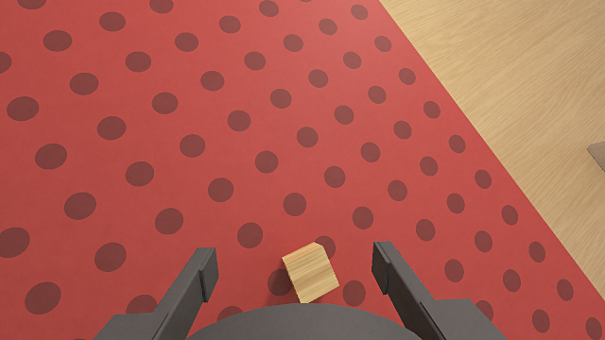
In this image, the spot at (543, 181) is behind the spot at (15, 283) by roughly 957 mm.
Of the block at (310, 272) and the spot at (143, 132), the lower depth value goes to the block at (310, 272).
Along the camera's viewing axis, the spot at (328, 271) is 157 mm out.
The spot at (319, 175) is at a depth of 199 mm.
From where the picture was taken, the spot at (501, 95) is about 1168 mm away.
